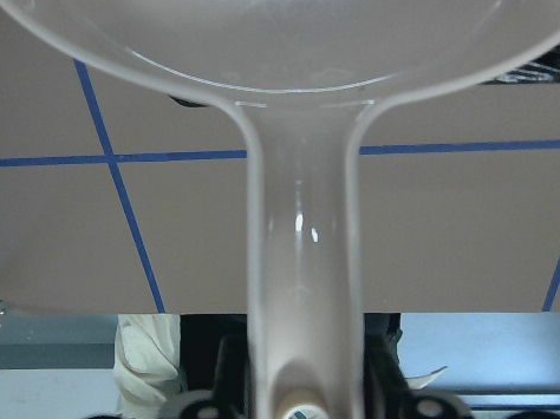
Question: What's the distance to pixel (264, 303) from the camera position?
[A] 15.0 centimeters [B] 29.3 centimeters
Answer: A

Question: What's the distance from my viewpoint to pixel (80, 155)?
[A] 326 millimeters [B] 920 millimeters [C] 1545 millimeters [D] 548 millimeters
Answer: D

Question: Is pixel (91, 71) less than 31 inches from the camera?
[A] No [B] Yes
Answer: B

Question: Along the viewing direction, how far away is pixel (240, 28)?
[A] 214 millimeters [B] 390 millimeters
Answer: A

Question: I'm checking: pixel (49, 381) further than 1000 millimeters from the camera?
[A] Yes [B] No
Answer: A

